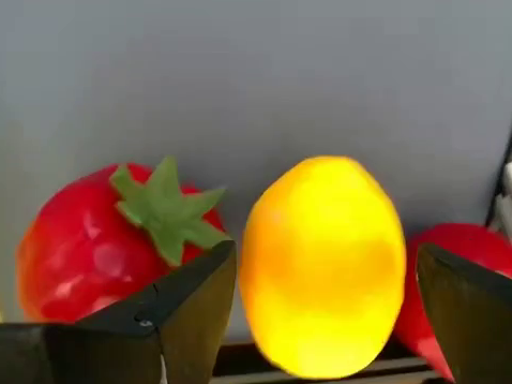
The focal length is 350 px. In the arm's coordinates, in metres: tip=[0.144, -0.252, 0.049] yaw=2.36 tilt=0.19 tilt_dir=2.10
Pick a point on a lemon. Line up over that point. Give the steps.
Lemon: pixel (320, 263)
Going straight down, the gripper lands at: (315, 257)
Error right in the picture ≈ 0.001 m
Error up in the picture ≈ -0.001 m
Picture right, in the arm's axes = (cos(yaw), sin(yaw)) = (cos(2.36), sin(2.36)) = (-0.710, 0.704)
Picture up, in the arm's axes = (-sin(yaw), cos(yaw)) = (-0.704, -0.710)
Move = error right × picture right + error up × picture up = 0.001 × (-0.710, 0.704) + (-0.001) × (-0.704, -0.710) = (0.000, 0.001) m
Target = tip + move = (0.144, -0.252) + (0.000, 0.001) = (0.144, -0.251) m
Length of the move = √(0.000² + 0.001²) = 0.001 m
Already lined up (within 0.02 m)? 0.001 < 0.02, so yes
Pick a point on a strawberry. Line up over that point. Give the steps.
Strawberry: pixel (114, 246)
Going straight down, the gripper lands at: (315, 257)
Error right in the picture ≈ -0.060 m
Error up in the picture ≈ 0.007 m
Picture right, in the arm's axes = (cos(yaw), sin(yaw)) = (cos(2.36), sin(2.36)) = (-0.710, 0.704)
Picture up, in the arm's axes = (-sin(yaw), cos(yaw)) = (-0.704, -0.710)
Move = error right × picture right + error up × picture up = -0.060 × (-0.710, 0.704) + 0.007 × (-0.704, -0.710) = (0.038, -0.047) m
Target = tip + move = (0.144, -0.252) + (0.038, -0.047) = (0.182, -0.299) m
Length of the move = √(0.038² + (-0.047)²) = 0.060 m
Already lined up (within 0.02 m)? 0.060 ≥ 0.02, so no
